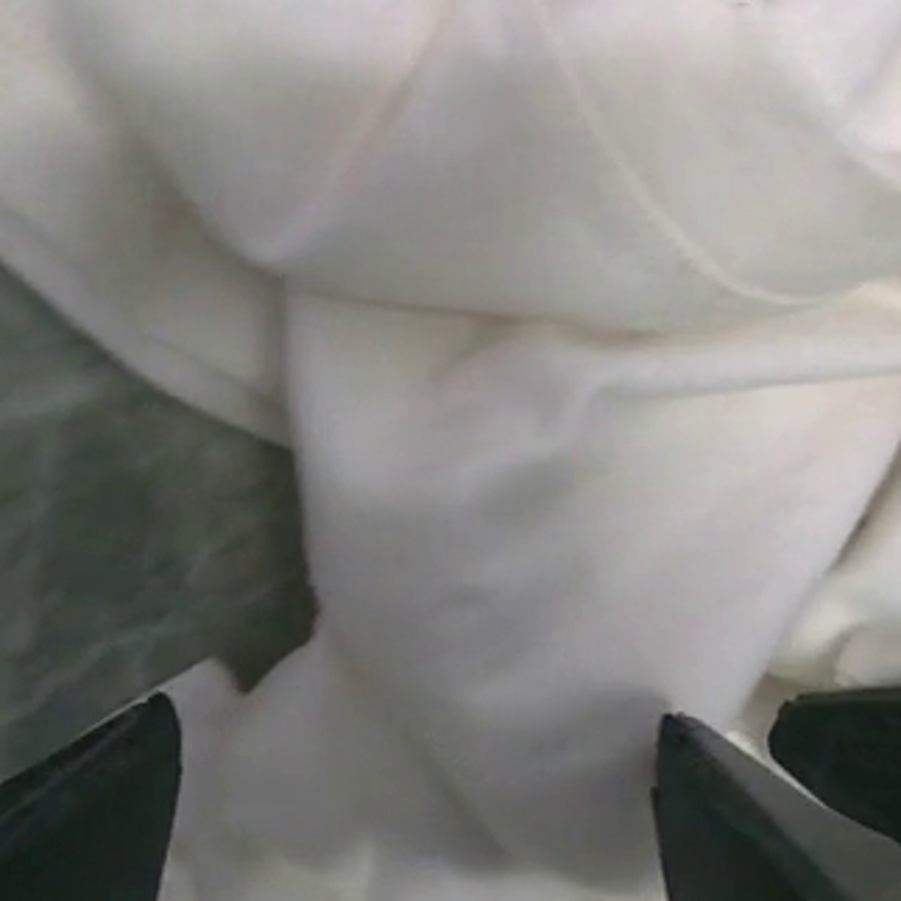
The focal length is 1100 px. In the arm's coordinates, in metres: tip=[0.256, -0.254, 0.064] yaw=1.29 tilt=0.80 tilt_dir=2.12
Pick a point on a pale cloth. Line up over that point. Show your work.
Pale cloth: pixel (760, 288)
Where the gripper would land: (390, 718)
Error right in the picture ≈ 0.040 m
Error up in the picture ≈ 0.058 m
Picture right, in the arm's axes = (cos(yaw), sin(yaw)) = (cos(1.29), sin(1.29)) = (0.277, 0.961)
Picture up, in the arm's axes = (-sin(yaw), cos(yaw)) = (-0.961, 0.277)
Move = error right * picture right + error up * picture up = 0.040 * (0.277, 0.961) + 0.058 * (-0.961, 0.277) = (-0.045, 0.055) m
New position = tip + move = (0.256, -0.254) + (-0.045, 0.055) = (0.211, -0.199) m
Distance to move = sqrt((-0.045)^2 + 0.055^2) = 0.071 m
Lined up already (within 0.02 m)? 0.071 >= 0.02, so no
